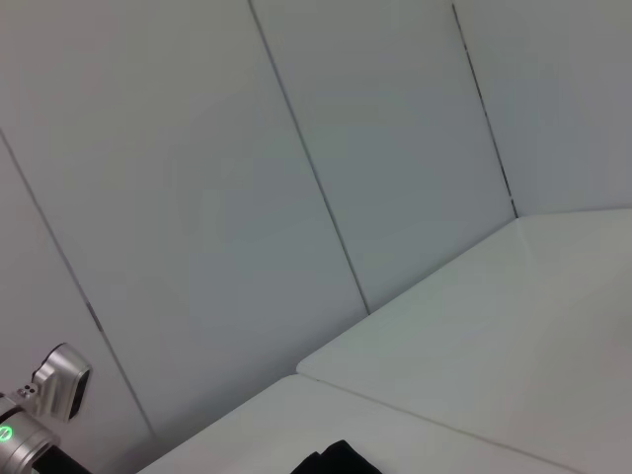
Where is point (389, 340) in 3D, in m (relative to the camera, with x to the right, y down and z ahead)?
(0.100, 0.150, 0.886)

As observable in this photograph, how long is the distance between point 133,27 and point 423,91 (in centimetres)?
49.7

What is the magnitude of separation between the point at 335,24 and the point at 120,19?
1.097 ft

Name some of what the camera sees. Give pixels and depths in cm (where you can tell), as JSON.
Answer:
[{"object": "green light", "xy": [5, 434]}, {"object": "white panelled wall", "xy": [295, 148], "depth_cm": 95.6}, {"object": "shirt", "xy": [336, 458], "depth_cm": 63.4}]

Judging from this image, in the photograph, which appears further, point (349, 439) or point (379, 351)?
point (379, 351)

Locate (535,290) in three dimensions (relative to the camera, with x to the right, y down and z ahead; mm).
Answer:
(303, 73, 852)

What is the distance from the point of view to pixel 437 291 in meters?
0.99

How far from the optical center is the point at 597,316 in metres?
0.72

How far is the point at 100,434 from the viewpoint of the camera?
84.8cm

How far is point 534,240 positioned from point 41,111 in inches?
31.19

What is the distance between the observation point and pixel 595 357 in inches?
25.34

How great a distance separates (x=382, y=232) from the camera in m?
1.04

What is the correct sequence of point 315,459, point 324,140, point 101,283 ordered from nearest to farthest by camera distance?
point 315,459 < point 101,283 < point 324,140

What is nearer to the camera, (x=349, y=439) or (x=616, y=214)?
(x=349, y=439)

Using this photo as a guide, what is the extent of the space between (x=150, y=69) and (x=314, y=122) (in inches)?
10.39

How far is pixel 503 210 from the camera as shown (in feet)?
3.85

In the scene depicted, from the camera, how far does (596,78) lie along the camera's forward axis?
95.0 cm

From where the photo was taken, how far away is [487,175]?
3.769 ft
